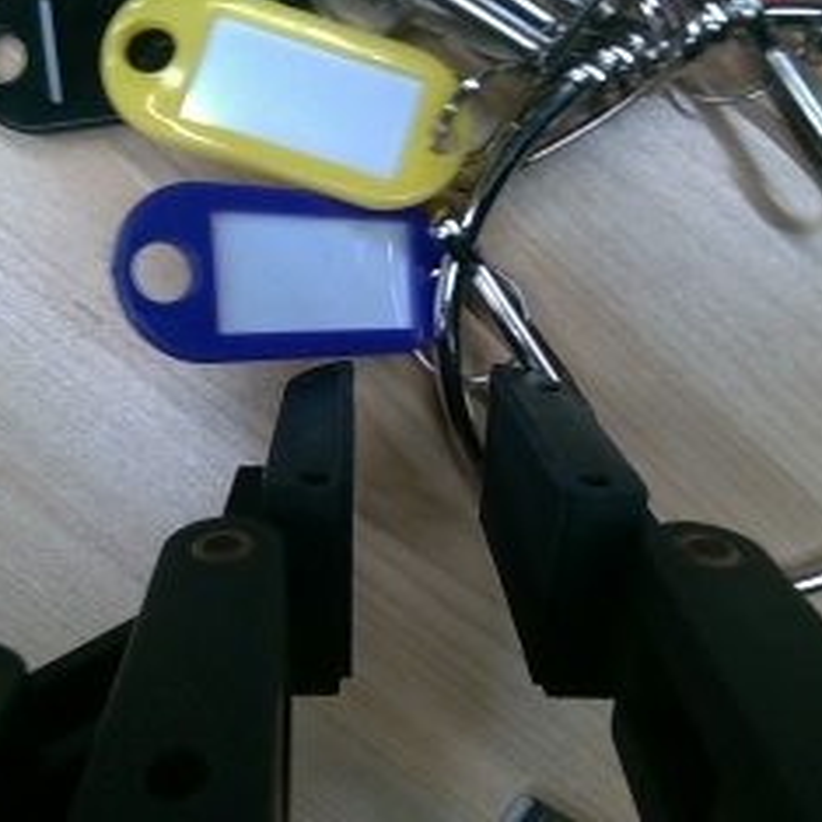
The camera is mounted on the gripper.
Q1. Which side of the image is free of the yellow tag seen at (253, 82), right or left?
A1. right

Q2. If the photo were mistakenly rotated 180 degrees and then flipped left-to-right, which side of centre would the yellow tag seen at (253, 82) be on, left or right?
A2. left

